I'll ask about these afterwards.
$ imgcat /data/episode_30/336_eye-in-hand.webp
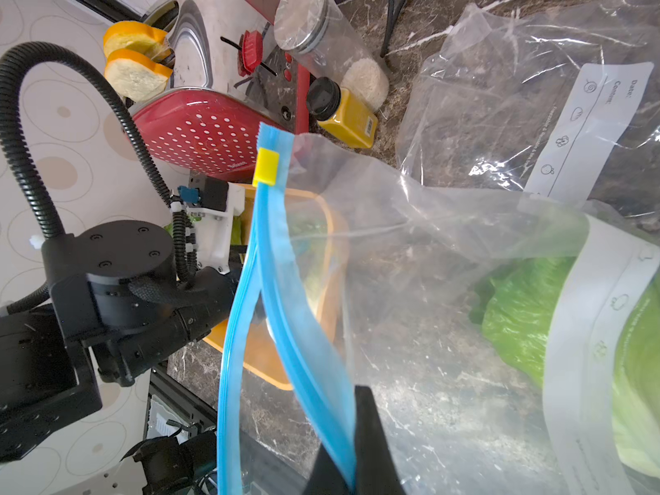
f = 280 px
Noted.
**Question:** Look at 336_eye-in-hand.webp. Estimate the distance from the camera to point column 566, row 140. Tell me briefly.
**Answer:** Roughly 256 mm from the viewpoint.

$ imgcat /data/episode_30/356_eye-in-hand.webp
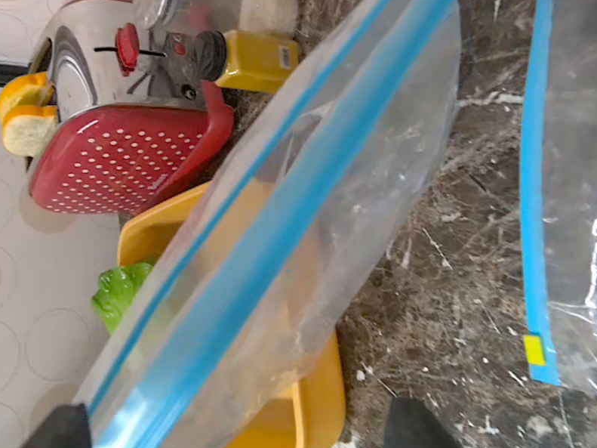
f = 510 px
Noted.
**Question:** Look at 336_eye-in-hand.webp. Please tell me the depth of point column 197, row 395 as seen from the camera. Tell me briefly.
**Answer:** Around 623 mm.

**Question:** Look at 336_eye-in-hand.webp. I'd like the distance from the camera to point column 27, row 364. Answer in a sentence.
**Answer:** Its depth is about 204 mm.

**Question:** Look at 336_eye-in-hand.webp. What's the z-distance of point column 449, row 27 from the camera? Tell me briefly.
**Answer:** About 338 mm.

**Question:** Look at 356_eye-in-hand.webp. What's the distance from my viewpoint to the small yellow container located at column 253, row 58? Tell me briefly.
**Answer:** About 453 mm.

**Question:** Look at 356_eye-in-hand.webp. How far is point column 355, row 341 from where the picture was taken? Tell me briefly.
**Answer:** Looks like 471 mm.

